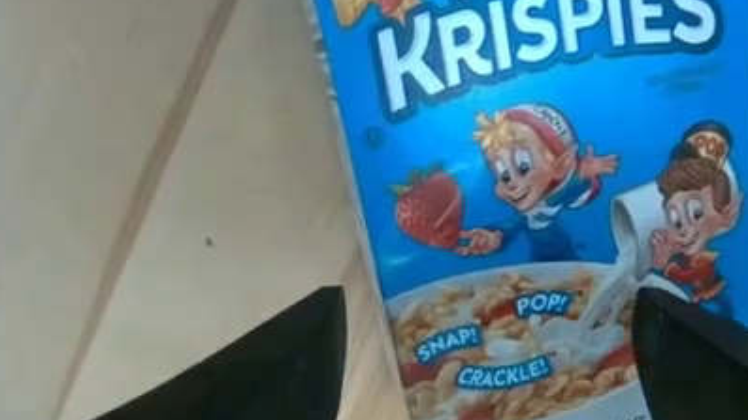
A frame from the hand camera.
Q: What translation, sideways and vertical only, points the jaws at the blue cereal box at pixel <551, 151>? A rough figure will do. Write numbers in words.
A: Right zero inches, up one inch.
